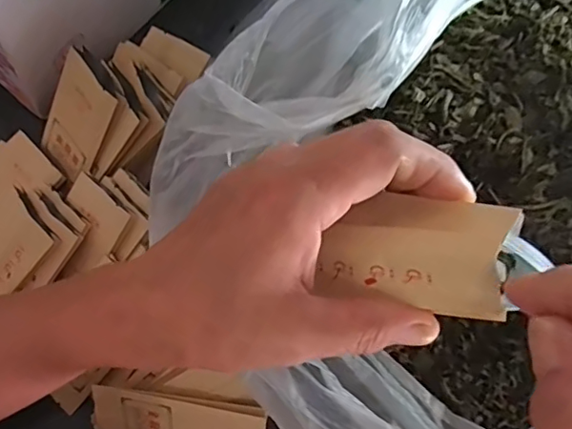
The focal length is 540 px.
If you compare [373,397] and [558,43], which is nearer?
[373,397]

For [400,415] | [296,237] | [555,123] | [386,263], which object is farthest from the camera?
[555,123]

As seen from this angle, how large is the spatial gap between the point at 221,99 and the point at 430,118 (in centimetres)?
9.9

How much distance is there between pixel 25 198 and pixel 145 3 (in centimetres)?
19.8

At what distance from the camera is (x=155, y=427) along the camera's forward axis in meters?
0.322

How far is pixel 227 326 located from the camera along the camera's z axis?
7.57 inches

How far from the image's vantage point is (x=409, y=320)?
0.691 ft

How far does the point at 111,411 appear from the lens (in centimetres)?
32.6

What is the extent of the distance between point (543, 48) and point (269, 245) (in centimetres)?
17.0

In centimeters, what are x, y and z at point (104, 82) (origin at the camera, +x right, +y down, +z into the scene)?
(-11.7, -8.3, 33.5)

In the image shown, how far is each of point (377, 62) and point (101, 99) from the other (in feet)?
0.564

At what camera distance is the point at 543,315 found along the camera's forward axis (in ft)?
0.539

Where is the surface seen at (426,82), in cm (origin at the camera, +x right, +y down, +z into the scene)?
(6.3, -6.0, 27.5)

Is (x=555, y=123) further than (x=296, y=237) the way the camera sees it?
Yes

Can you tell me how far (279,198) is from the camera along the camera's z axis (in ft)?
0.627

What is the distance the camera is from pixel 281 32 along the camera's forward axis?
0.986ft

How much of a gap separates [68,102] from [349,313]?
0.258 metres

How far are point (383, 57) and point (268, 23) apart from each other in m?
0.059

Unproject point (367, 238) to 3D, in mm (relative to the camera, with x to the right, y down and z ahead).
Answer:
(30, 11, 219)

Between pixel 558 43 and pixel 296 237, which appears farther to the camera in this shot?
pixel 558 43

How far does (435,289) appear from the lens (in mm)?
206

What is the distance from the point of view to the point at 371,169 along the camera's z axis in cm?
19.6

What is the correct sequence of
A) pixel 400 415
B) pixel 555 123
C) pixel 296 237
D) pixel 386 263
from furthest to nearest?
pixel 555 123, pixel 400 415, pixel 386 263, pixel 296 237
